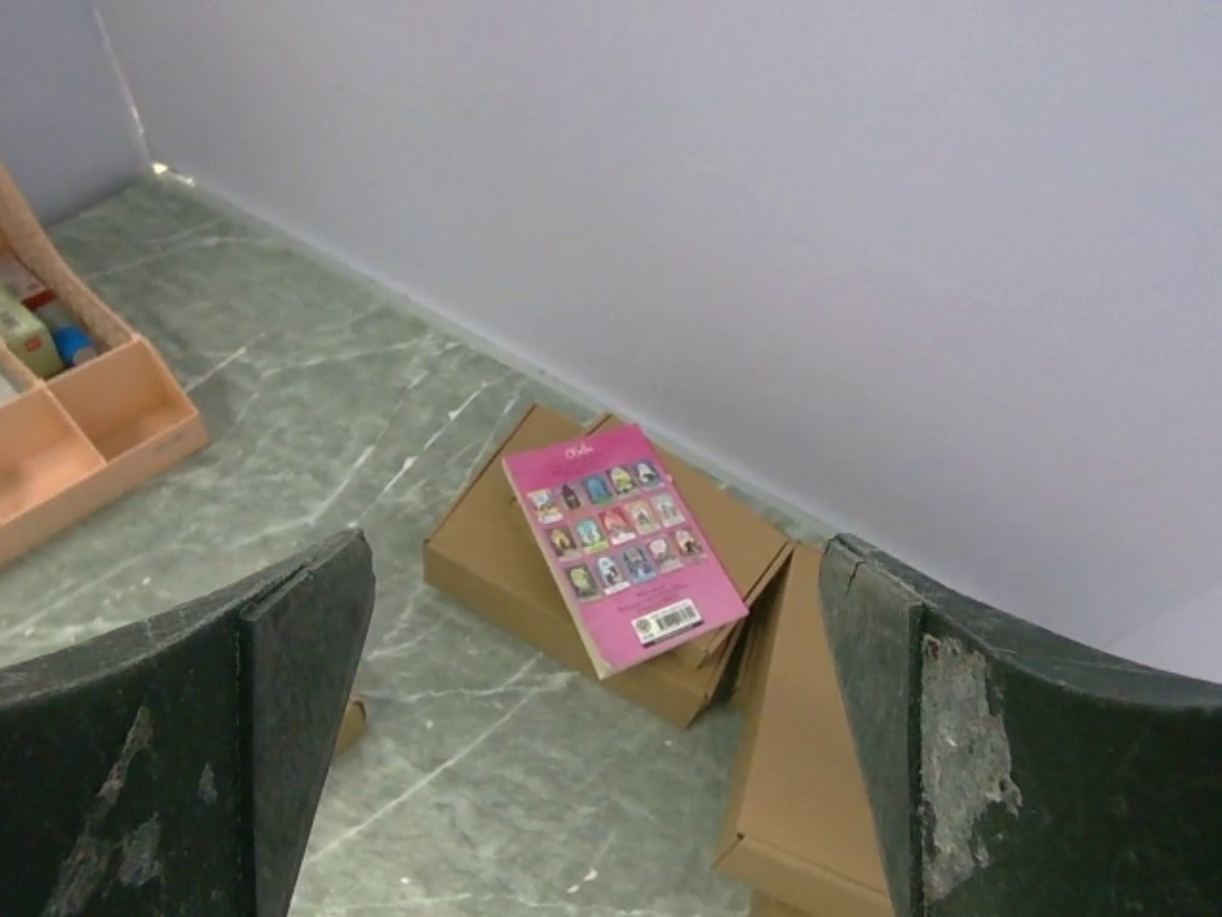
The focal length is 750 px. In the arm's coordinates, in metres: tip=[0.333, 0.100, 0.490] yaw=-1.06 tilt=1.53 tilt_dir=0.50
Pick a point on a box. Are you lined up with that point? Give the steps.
Box: pixel (799, 841)
Where the gripper would land, going straight down: (501, 882)
Error right in the picture ≈ 0.176 m
Error up in the picture ≈ 0.011 m
Picture right, in the arm's axes = (cos(yaw), sin(yaw)) = (cos(-1.06), sin(-1.06)) = (0.489, -0.872)
Picture up, in the arm's axes = (-sin(yaw), cos(yaw)) = (0.872, 0.489)
Move = error right × picture right + error up × picture up = 0.176 × (0.489, -0.872) + 0.011 × (0.872, 0.489) = (0.096, -0.148) m
New position = tip + move = (0.333, 0.100) + (0.096, -0.148) = (0.429, -0.048) m
Distance to move = √(0.096² + (-0.148)²) = 0.176 m
Lined up (within 0.02 m)? 0.176 ≥ 0.02, so no
